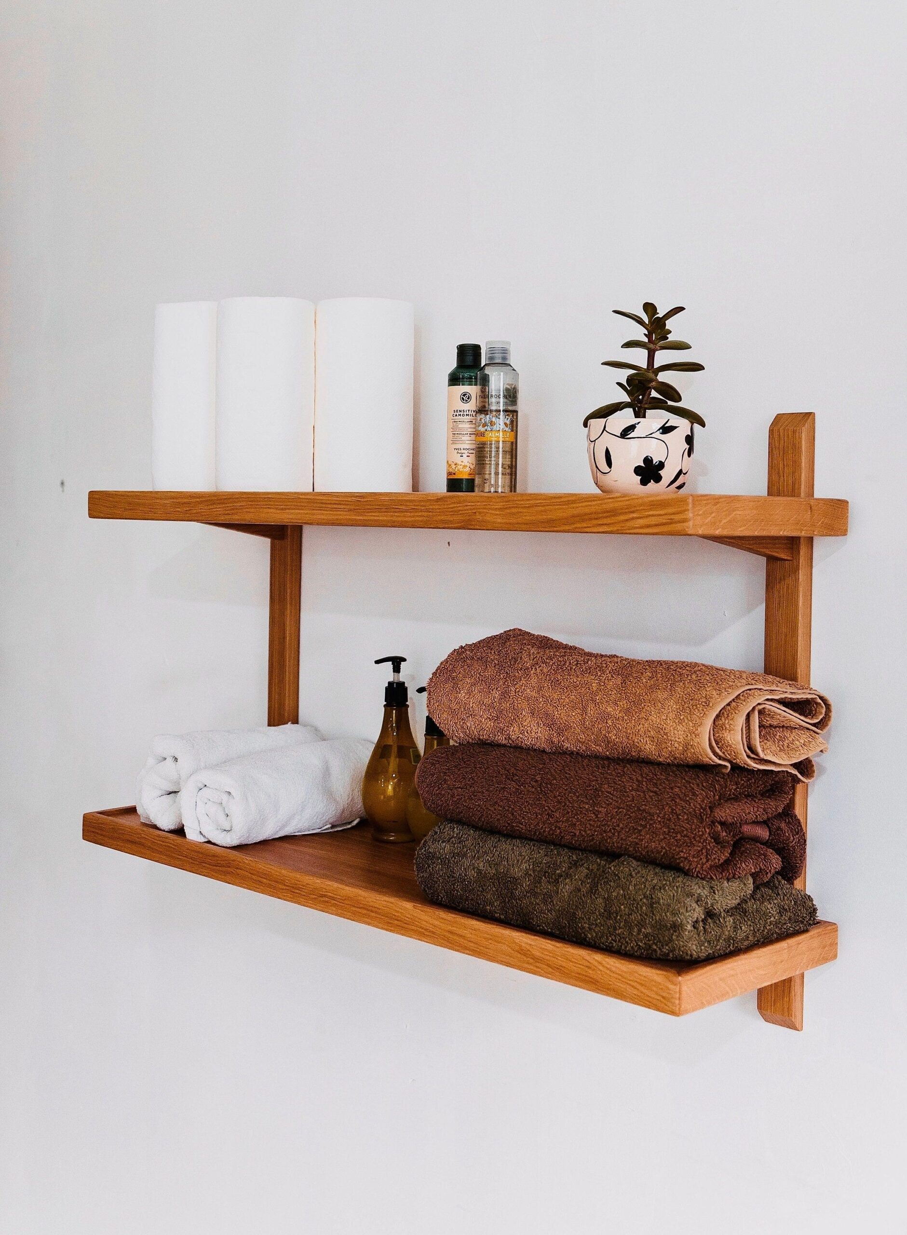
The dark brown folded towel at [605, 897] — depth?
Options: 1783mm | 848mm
1783mm
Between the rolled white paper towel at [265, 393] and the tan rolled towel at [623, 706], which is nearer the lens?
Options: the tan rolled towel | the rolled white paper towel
the tan rolled towel
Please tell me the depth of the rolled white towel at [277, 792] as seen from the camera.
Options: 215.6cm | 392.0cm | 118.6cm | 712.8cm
215.6cm
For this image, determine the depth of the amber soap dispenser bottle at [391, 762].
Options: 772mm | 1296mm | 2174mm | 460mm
2174mm
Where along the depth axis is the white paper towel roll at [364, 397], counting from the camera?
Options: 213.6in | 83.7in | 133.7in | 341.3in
83.7in
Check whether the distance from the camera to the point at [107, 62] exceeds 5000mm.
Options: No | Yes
No
